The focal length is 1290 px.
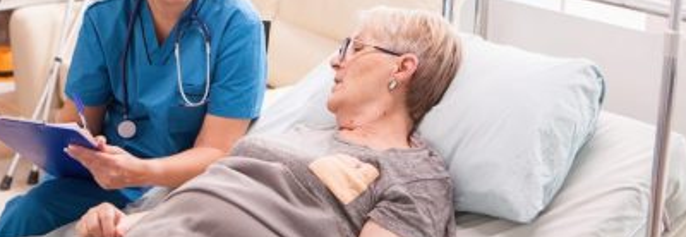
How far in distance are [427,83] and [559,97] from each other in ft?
0.77

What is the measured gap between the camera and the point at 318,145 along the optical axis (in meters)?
2.17

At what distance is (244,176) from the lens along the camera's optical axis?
2.04 meters

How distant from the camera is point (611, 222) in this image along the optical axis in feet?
6.54

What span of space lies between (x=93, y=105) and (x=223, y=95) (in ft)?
0.97

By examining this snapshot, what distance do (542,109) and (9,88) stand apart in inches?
126

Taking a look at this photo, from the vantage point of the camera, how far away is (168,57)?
241 centimetres

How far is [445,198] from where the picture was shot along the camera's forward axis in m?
2.05

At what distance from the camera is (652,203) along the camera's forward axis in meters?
1.78

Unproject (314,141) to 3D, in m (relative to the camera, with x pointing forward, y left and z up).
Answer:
(2.19, 0.05, -0.04)

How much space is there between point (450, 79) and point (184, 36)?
1.69ft

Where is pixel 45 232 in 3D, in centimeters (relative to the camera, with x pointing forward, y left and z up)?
(235, 54, -21)

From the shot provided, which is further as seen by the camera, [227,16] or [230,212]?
[227,16]

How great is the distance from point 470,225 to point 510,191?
0.12 m

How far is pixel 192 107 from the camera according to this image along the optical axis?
239 cm

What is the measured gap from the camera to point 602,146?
6.99ft

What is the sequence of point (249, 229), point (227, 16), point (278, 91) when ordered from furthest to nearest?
point (278, 91)
point (227, 16)
point (249, 229)

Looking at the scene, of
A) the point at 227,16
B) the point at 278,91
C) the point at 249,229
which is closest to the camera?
the point at 249,229

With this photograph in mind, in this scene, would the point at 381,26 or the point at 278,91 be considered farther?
the point at 278,91

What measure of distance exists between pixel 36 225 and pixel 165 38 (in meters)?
0.42

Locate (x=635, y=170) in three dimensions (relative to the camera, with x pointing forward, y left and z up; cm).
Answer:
(206, -47, -8)

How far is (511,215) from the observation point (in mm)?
2025

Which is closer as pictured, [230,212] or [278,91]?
[230,212]
